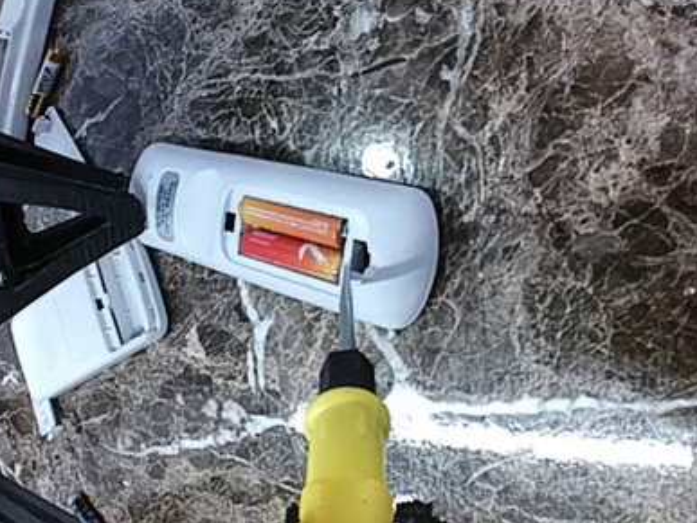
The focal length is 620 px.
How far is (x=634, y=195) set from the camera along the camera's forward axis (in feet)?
0.530

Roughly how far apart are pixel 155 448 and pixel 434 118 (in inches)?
8.15

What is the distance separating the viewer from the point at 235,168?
0.717 ft

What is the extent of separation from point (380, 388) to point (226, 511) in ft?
0.357

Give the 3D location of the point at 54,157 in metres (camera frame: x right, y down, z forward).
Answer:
(-0.127, -0.044, 0.244)

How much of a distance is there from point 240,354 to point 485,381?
0.104 metres

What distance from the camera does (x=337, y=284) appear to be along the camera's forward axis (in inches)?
7.72

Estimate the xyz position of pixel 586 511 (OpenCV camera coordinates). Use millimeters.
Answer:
(75, 79, 175)

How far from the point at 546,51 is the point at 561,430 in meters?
0.115

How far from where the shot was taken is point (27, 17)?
302 millimetres

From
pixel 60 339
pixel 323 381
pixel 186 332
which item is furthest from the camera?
pixel 60 339

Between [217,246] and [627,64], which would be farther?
[217,246]

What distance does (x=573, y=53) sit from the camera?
167 millimetres

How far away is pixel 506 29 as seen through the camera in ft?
0.582

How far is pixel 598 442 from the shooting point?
6.78 inches

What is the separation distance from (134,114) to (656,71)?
225 millimetres

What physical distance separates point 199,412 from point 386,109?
156 millimetres

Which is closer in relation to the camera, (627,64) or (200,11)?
(627,64)

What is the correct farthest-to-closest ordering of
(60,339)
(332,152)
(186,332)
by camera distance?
(60,339)
(186,332)
(332,152)

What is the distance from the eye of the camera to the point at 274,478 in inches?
9.62

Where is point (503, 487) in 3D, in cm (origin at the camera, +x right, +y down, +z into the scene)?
(5.1, 7.5, 19.0)

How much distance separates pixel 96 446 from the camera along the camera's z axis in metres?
0.317

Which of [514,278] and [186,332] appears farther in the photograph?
[186,332]
